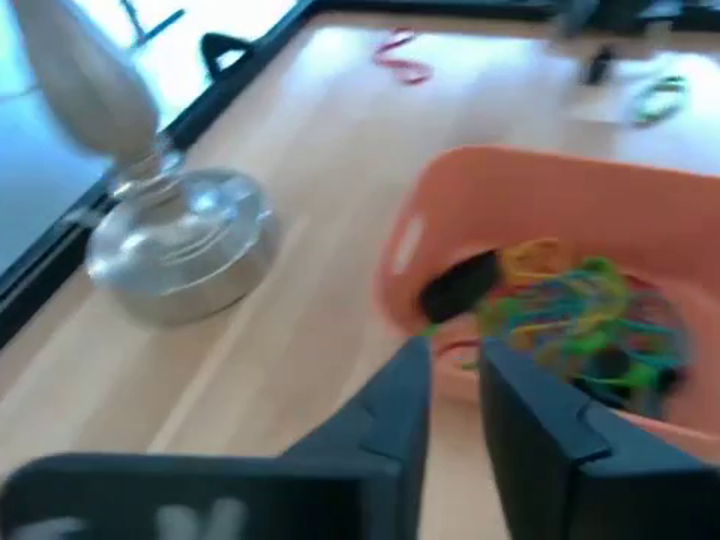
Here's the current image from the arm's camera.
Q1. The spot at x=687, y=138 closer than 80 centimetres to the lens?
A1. Yes.

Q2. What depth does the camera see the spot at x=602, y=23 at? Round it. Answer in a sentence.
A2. Relative to the camera, the spot at x=602, y=23 sits at a depth of 51 centimetres.

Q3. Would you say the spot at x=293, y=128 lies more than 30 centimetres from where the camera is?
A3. Yes.

